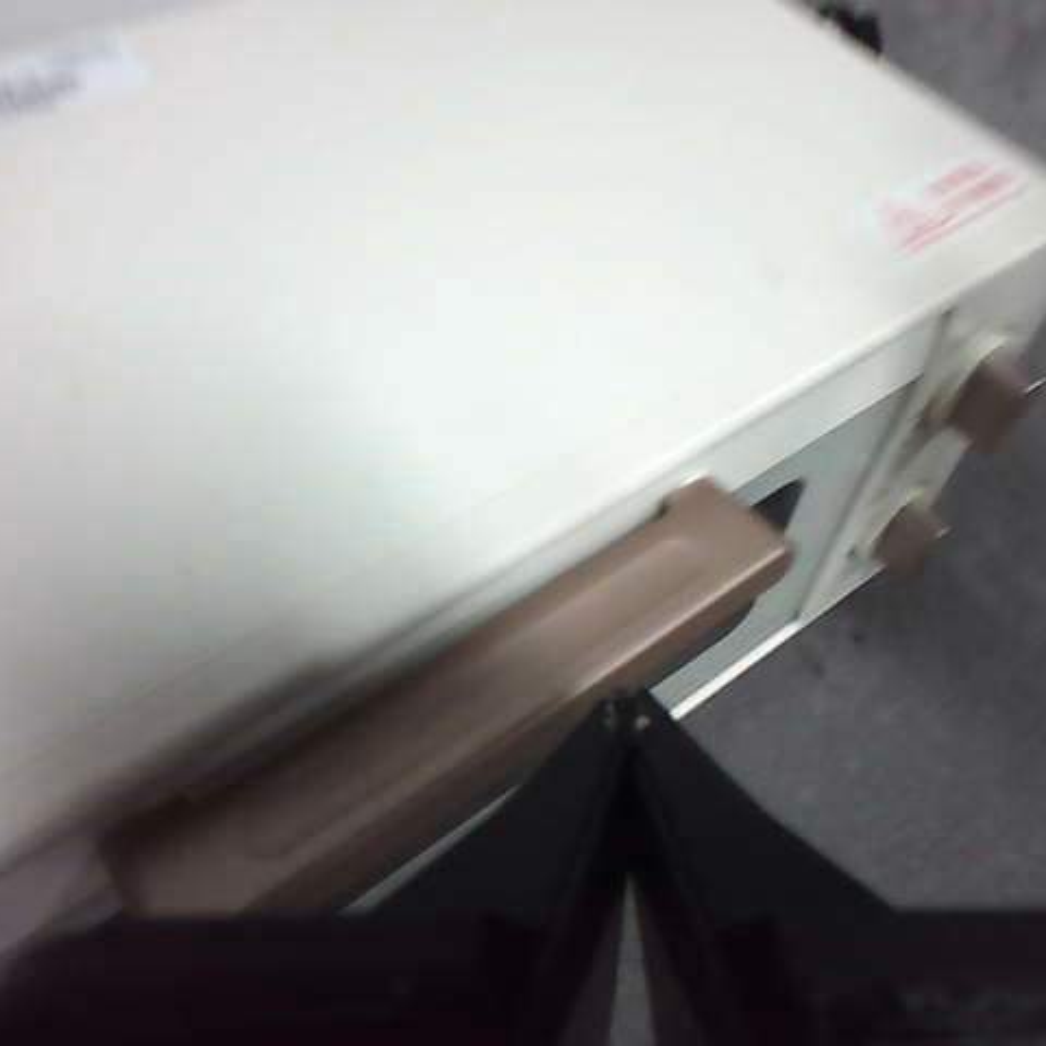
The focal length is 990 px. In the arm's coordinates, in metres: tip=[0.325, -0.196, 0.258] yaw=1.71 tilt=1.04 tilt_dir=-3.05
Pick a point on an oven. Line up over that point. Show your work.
Oven: pixel (417, 327)
Spot straight below the gripper: (615, 877)
Error right in the image ~ -0.044 m
Error up in the image ~ 0.119 m
Image right, in the arm's axes = (cos(yaw), sin(yaw)) = (cos(1.71), sin(1.71)) = (-0.139, 0.990)
Image up, in the arm's axes = (-sin(yaw), cos(yaw)) = (-0.990, -0.139)
Move = error right * image right + error up * image up = -0.044 * (-0.139, 0.990) + 0.119 * (-0.990, -0.139) = (-0.112, -0.060) m
Goal = tip + move = (0.325, -0.196) + (-0.112, -0.060) = (0.213, -0.256) m
Distance to move = sqrt((-0.112)**2 + (-0.060)**2) = 0.127 m
Lined up already (within 0.02 m)? 0.127 >= 0.02, so no
